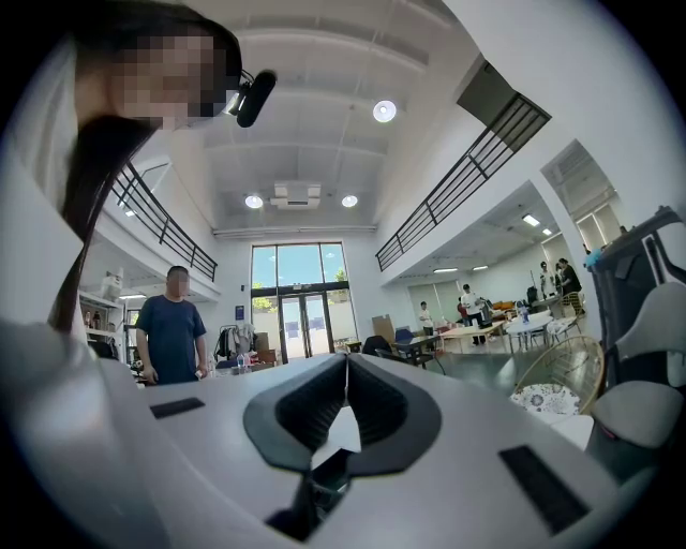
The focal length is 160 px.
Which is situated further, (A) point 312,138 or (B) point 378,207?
(B) point 378,207

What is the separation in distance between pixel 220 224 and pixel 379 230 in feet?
19.725

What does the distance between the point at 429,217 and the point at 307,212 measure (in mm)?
4449

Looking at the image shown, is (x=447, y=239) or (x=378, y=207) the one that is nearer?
(x=447, y=239)

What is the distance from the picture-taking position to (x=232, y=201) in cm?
480.4

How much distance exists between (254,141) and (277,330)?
574.6 centimetres

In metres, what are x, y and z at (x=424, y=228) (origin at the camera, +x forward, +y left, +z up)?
(3.911, -2.040, 1.210)

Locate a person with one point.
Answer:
(172,327)

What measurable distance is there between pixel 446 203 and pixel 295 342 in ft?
19.033

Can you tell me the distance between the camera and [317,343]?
5.083 m

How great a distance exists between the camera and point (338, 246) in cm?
630.2

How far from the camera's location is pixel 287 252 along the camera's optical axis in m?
5.762

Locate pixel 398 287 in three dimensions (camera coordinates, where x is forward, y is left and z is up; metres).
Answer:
(6.186, -2.012, -0.507)

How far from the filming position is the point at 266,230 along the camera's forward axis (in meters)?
5.229

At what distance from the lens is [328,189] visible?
5.411 metres

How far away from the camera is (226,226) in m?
5.075

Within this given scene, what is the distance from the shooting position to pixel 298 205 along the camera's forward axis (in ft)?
16.605
